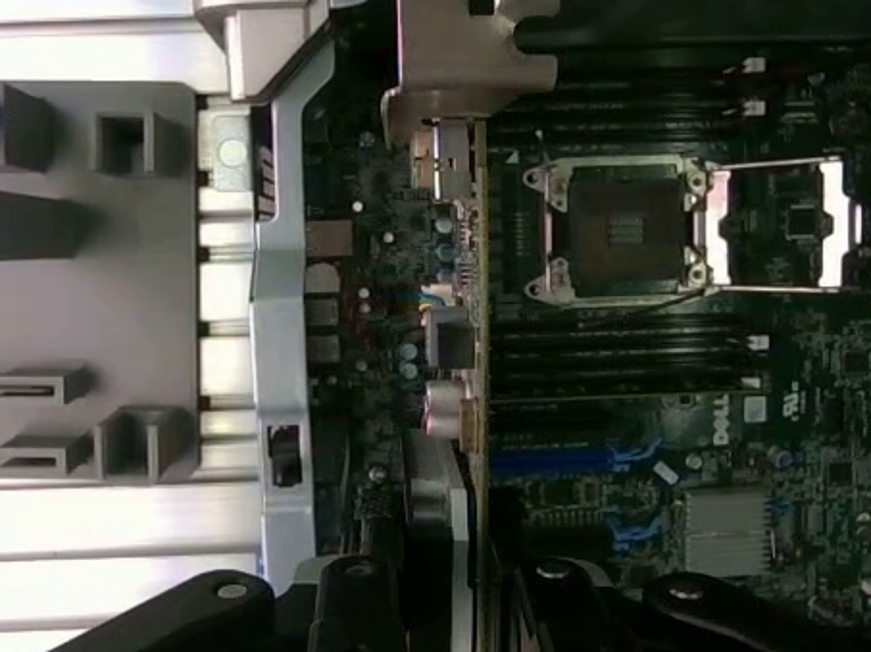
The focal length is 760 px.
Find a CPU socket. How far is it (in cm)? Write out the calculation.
Position in the image: (623, 231)
Opposite edges: (544, 231), (707, 228)
Size in pixels = sqrt((707 - 544)**2 + (231 - 228)**2) = 163 px
Actual size ~ 8.2 cm
Depth = focal length * actual size / size in pixels = 760 * 8.2 / 163 = 38.2 cm
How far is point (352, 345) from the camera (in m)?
0.379
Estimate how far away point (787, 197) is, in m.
0.384
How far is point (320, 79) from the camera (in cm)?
24.3
